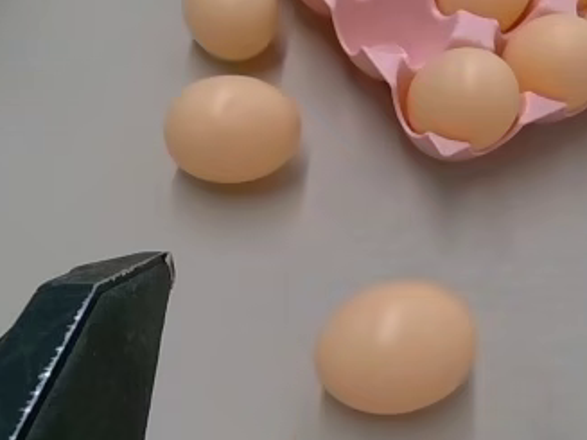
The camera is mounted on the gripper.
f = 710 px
Query: Can you tell if the spot at pixel <327, 63> is closer to the camera than the spot at pixel <359, 421>?
Result: no
Query: The spot at pixel <476, 325> from the spot at pixel <359, 421>, distance?
Result: About 4.9 cm, straight-line.
Query: Tell me if the spot at pixel <476, 325> is nearer to the camera than 50 cm.
Result: yes
Query: What's the distance to the spot at pixel <9, 417> from the camera position?
Result: The depth is 6.0 cm.
